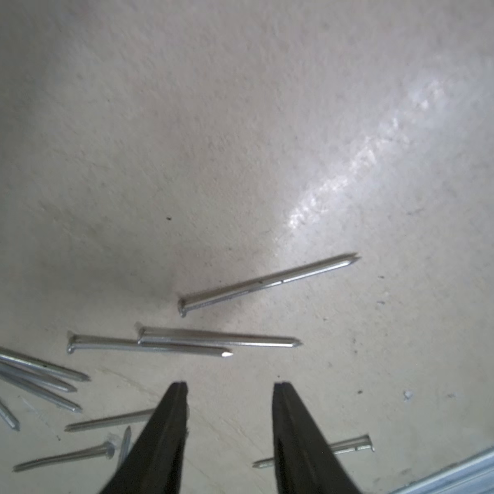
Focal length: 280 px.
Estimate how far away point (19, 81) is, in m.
0.080
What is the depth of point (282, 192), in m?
0.097
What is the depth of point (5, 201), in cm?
9.7
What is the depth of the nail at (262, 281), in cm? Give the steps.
Physical span ~ 7.4 cm
Opposite edges: (178, 308), (354, 253)
Span in pixels = sqrt((354 - 178)**2 + (308 - 253)**2) = 184 px
Distance = focal length * physical span / span in pixels = 280 * 7.4 / 184 = 11.3 cm
